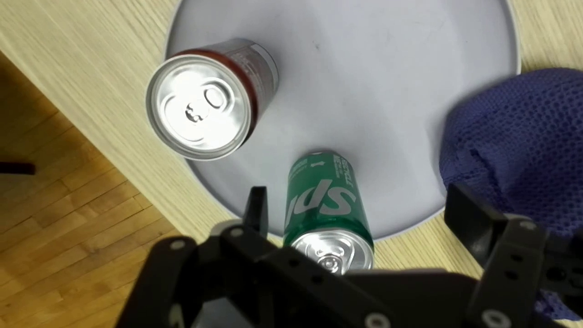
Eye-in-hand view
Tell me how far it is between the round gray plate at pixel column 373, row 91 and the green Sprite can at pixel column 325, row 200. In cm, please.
10.4cm
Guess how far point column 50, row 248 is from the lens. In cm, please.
128.4cm
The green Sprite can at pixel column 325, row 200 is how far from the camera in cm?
21.0cm
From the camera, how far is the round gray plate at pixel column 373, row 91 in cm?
26.2cm
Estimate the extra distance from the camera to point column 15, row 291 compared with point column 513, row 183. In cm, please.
112.3cm
